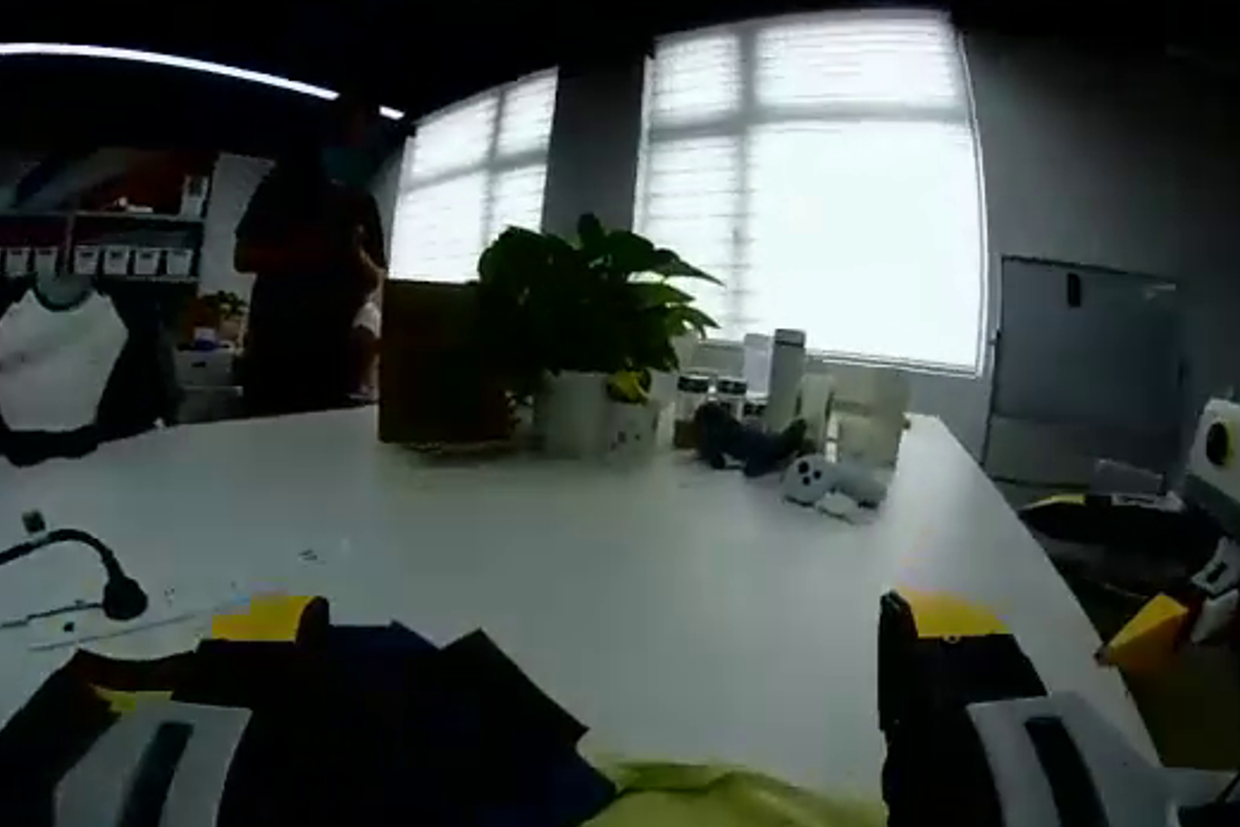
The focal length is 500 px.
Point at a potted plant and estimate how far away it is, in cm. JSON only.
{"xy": [585, 313], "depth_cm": 72.7}
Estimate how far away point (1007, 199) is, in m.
1.531
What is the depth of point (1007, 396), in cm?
142.6
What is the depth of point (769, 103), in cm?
213.2
